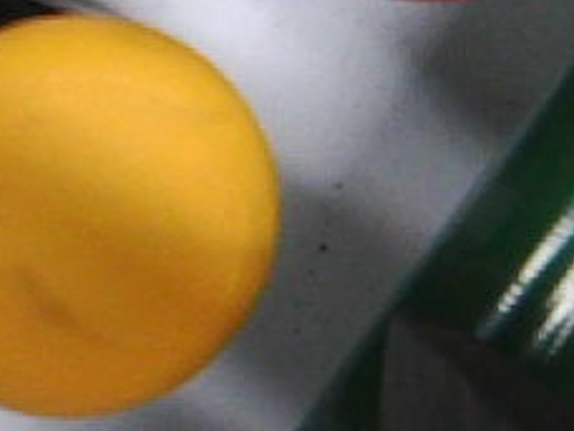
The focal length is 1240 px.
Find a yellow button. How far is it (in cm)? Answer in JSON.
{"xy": [79, 202], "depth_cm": 11.2}
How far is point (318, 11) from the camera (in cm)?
19.1
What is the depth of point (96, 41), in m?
0.11
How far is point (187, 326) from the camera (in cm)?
11.7
